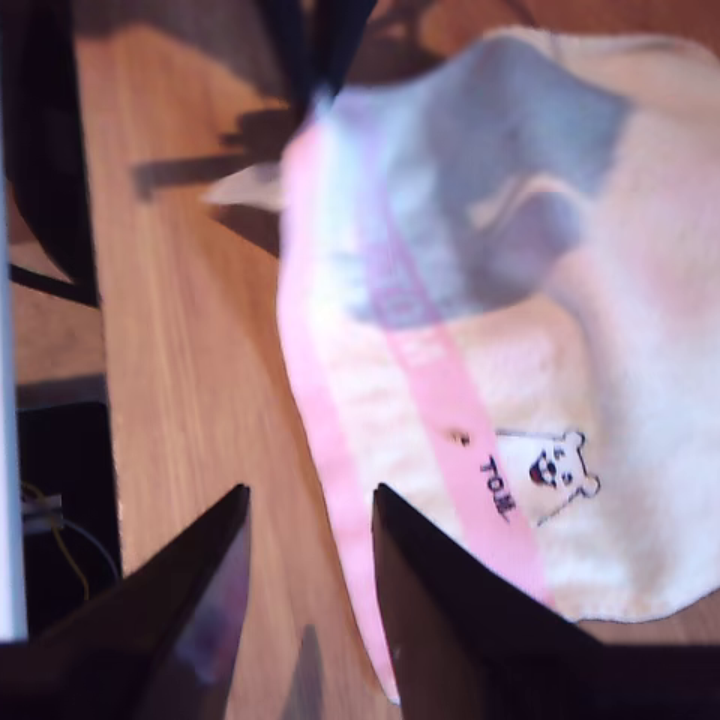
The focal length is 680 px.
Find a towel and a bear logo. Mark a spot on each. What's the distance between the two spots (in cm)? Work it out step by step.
Towel: at (525, 281), depth ≈ 26.1 cm
Bear logo: at (542, 465), depth ≈ 24.3 cm
Offset in the image plane ≈ 6.8 cm
Depth offset = 26.1 - 24.3 = 1.8 cm
Total distance = sqrt(offset in the image plane^2 + depth offset^2) = sqrt(6.8^2 + 1.8^2) = 7.0 cm
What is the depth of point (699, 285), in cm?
25.3
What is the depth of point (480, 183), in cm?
27.8
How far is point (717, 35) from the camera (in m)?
0.353
